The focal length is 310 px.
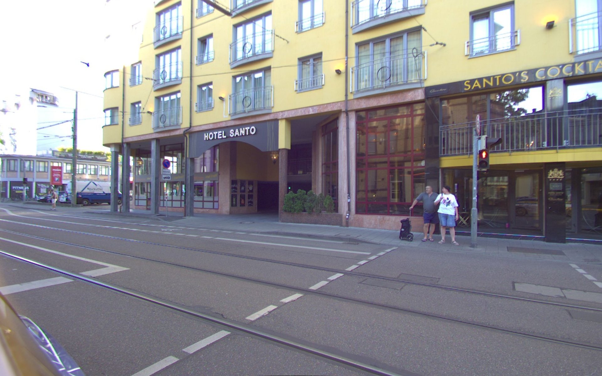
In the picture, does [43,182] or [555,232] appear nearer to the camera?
[555,232]

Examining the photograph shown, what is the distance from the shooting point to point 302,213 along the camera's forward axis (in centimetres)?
1439

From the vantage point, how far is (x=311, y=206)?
14.2 m

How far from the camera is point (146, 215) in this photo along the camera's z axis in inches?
820

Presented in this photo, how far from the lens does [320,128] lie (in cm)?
1629

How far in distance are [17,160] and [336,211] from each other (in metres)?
52.2

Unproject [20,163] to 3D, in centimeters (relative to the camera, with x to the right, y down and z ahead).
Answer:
(-3999, -337, 4536)

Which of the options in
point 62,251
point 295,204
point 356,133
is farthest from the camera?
point 295,204

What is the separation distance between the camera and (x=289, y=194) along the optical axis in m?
14.9

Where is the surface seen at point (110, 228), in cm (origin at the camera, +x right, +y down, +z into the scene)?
(-814, 177, 1371)

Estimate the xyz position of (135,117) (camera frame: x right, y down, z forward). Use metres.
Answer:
(-11.16, -4.71, 21.77)

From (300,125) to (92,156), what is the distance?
166 ft

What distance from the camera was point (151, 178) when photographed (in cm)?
2552

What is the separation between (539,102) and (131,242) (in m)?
13.7

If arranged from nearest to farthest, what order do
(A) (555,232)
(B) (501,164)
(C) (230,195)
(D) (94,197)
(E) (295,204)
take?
(A) (555,232)
(B) (501,164)
(E) (295,204)
(C) (230,195)
(D) (94,197)

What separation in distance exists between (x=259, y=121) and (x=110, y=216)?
46.3 feet

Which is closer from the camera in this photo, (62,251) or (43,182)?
(62,251)

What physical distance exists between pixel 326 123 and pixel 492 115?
23.6 feet

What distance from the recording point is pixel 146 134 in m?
21.0

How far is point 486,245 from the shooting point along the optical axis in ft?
30.3

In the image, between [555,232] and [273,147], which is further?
[273,147]

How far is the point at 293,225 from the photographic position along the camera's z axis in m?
14.3

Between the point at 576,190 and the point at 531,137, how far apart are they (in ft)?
11.3
